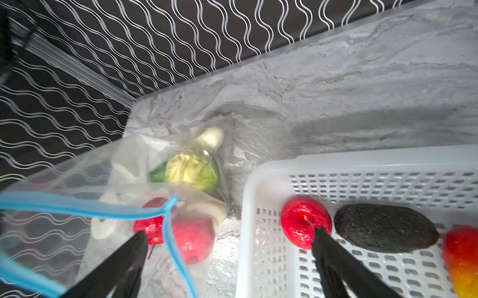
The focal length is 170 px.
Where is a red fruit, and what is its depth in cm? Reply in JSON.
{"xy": [304, 215], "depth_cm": 20.7}
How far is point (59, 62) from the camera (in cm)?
50.8
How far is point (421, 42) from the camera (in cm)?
25.8
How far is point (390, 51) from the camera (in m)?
0.28
